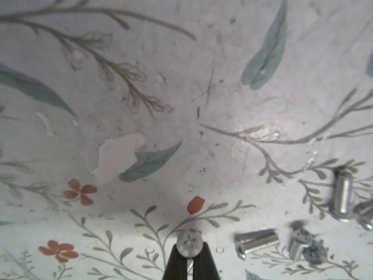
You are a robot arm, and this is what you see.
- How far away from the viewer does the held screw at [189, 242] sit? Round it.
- About 0.10 m from the camera.
